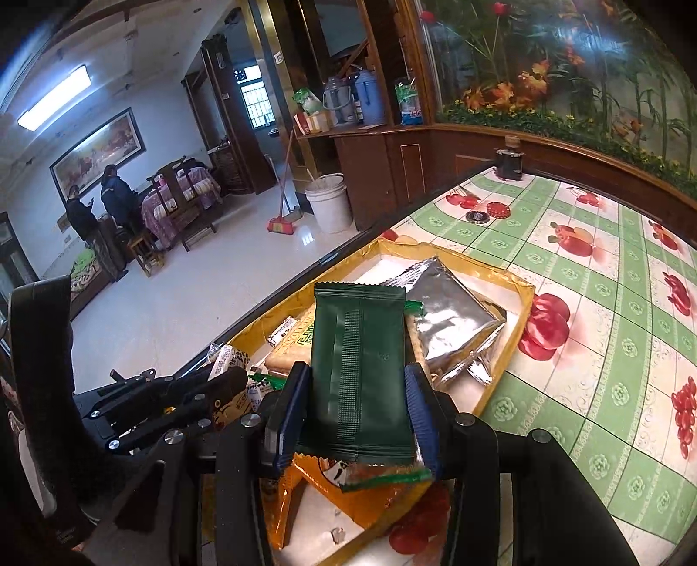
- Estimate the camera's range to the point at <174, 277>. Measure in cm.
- 218.9 cm
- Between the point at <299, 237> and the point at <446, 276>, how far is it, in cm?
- 201.2 cm
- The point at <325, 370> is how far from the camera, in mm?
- 120 mm
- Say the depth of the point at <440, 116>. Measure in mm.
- 1105 mm
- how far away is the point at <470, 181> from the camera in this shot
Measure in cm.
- 44.8 cm
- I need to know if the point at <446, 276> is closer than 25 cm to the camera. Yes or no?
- yes
